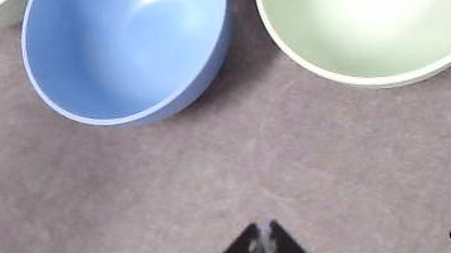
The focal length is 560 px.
Q: Looking down from my wrist, is the blue bowl at (124,40) off to my left? Reply YES or NO.
A: YES
Q: Would the blue bowl at (124,40) remain out ahead of the end effector after it moves 6 inches forward? Reply YES or NO.
A: YES
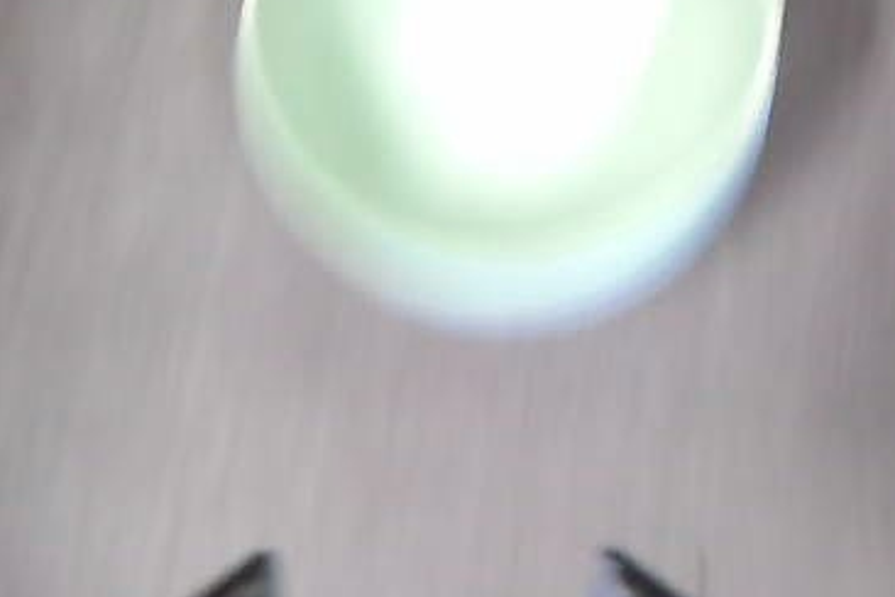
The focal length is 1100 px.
Q: Looking down from my wrist, is the green bowl at (509,37) off to my left? Reply YES or NO.
A: NO
Q: Would the green bowl at (509,37) remain out ahead of the end effector after it moves 20 inches forward? Reply YES or NO.
A: NO
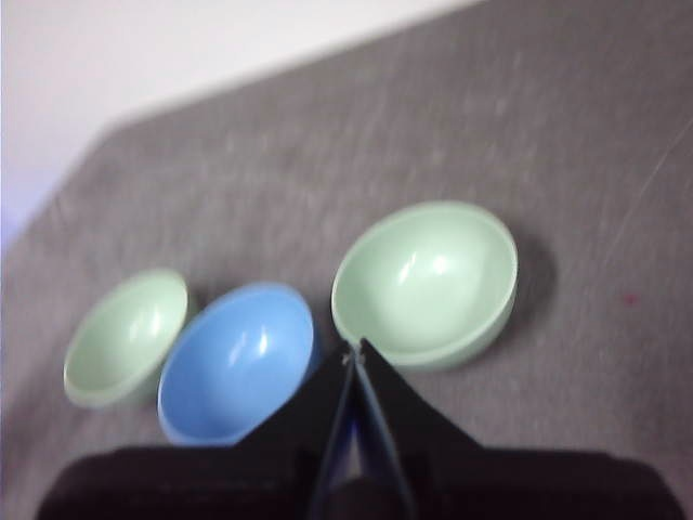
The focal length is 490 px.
Q: Looking down from my wrist, is the blue bowl at (246,352) off to my left? Reply YES or NO.
A: YES
Q: Would the blue bowl at (246,352) remain out ahead of the end effector after it moves 14 inches forward? Reply YES or NO.
A: NO
